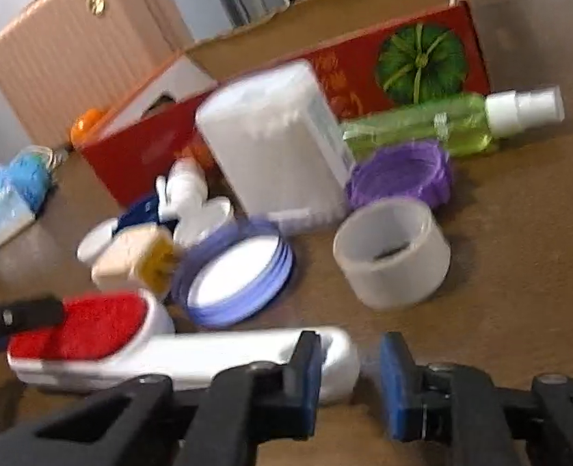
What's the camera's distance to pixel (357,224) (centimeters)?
The depth is 21.6 centimeters.

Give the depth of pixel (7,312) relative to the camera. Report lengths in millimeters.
Roughly 216 millimeters.

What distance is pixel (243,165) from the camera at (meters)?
Around 0.259 meters.

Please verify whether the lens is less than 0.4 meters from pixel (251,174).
yes

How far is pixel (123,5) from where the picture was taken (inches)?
It's roughly 23.9 inches from the lens.

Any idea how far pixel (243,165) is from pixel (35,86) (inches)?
approx 23.6 inches

